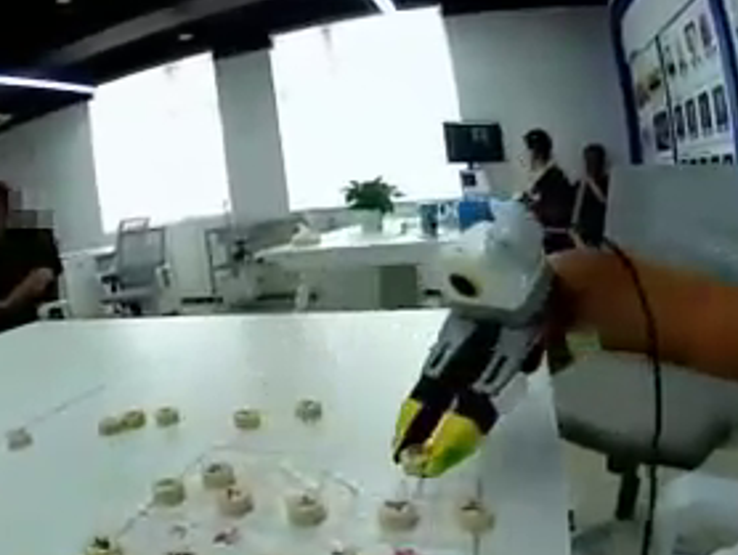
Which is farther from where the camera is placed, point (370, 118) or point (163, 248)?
point (370, 118)

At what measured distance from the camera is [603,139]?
4.398 metres

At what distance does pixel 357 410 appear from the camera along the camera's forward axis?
1.891ft

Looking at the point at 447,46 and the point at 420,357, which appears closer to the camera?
the point at 420,357

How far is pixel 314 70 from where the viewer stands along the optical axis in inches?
190.39

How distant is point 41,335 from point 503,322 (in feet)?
3.397

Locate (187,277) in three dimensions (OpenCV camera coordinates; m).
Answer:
(-1.640, -0.005, 4.912)

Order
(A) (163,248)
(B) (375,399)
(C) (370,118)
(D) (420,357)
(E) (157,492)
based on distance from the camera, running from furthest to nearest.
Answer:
(C) (370,118), (A) (163,248), (D) (420,357), (B) (375,399), (E) (157,492)

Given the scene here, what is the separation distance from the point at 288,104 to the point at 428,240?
119.01 inches

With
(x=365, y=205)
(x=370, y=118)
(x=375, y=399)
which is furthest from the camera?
(x=370, y=118)

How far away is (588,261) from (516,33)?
15.295 feet

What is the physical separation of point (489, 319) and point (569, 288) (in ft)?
0.259

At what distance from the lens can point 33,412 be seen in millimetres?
595

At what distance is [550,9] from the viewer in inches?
171.68

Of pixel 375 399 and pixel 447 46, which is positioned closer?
pixel 375 399

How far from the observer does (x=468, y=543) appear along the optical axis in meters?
0.331

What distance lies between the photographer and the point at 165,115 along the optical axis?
5.194m

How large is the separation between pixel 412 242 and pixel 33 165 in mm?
5266

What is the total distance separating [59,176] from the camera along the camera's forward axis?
5486 millimetres

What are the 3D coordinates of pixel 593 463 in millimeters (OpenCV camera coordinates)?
(758, 570, 1661)

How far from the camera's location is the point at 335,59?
4792mm

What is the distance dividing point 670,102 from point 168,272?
13.499 feet

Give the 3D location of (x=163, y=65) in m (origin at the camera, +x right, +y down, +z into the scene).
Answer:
(-1.976, -2.202, 5.153)
